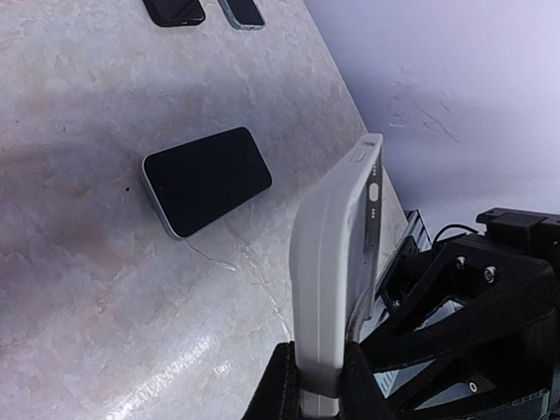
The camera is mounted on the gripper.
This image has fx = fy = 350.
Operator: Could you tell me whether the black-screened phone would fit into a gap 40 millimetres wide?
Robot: No
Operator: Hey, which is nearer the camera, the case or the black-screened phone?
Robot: case
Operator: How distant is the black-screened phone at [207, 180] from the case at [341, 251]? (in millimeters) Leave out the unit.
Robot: 244
